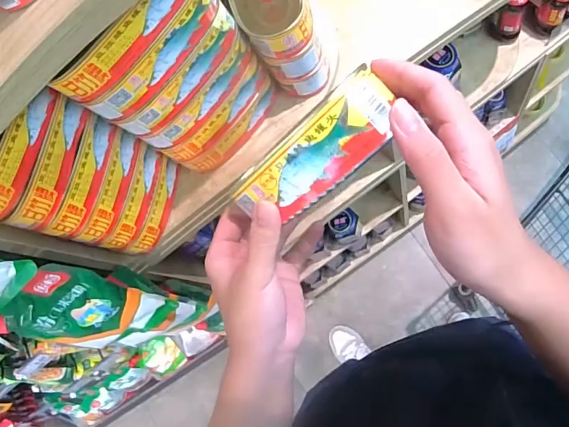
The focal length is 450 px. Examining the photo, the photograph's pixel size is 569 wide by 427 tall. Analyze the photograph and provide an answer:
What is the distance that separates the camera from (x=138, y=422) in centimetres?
168.3

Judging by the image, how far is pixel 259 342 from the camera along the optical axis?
31.8 centimetres

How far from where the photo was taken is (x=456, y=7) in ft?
1.570

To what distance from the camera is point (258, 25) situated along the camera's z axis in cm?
38.7

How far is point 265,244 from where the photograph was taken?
0.305 meters

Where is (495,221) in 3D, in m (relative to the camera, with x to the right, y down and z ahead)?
(0.109, 0.003, 0.212)

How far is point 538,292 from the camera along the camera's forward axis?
0.735 ft

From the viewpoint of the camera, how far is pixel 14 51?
220 millimetres

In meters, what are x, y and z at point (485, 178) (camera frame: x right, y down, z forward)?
(0.104, -0.019, 0.213)

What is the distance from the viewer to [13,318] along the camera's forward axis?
0.410 metres

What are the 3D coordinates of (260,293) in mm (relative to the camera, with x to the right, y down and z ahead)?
(-17, 57, 313)

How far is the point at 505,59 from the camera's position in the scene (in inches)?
29.49
